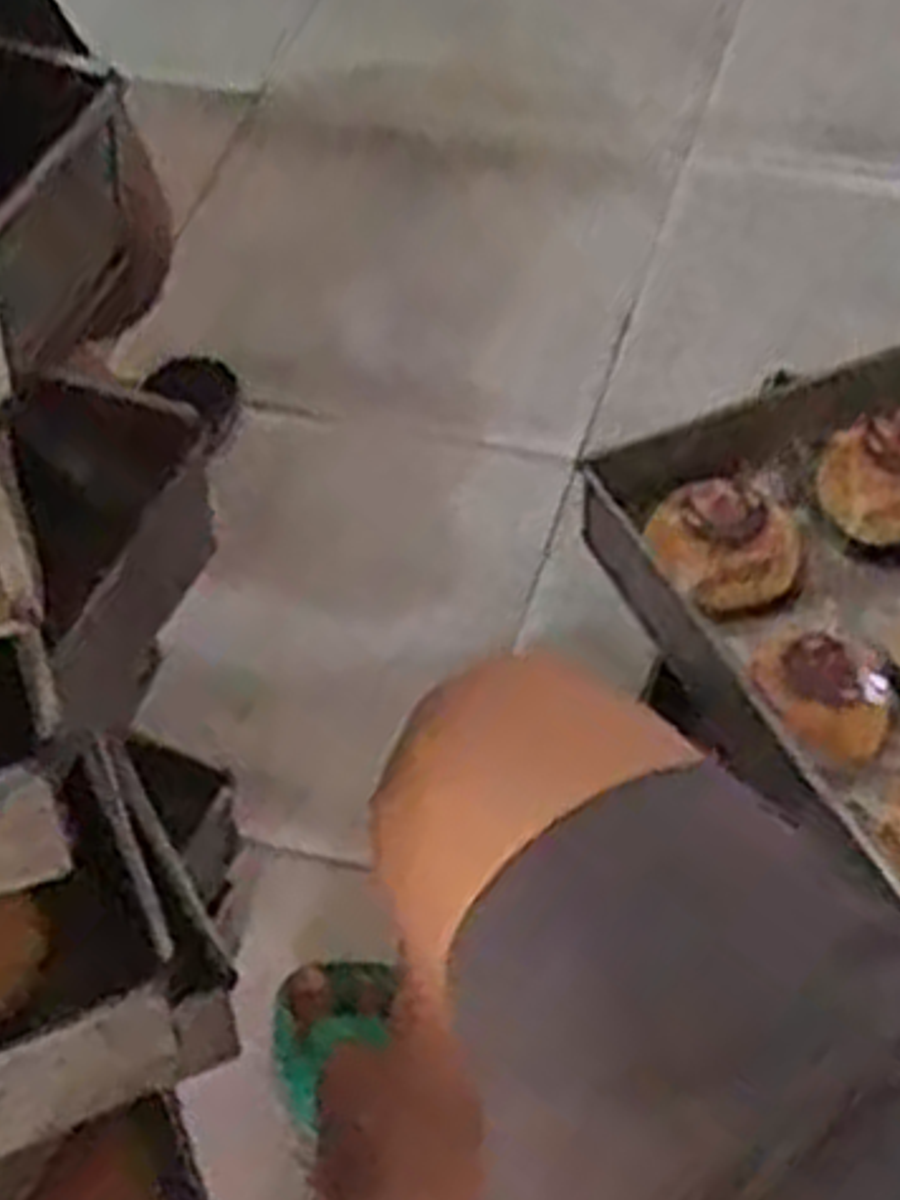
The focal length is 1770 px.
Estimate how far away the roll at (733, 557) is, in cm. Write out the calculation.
Edge pixels: (645, 544), (803, 544)
Real span ≈ 10.1 cm
Span in the image = 803 - 645 = 158 px
Distance from the camera = focal length × real span / span in the image = 1770 × 10.1 / 158 = 113.1 cm
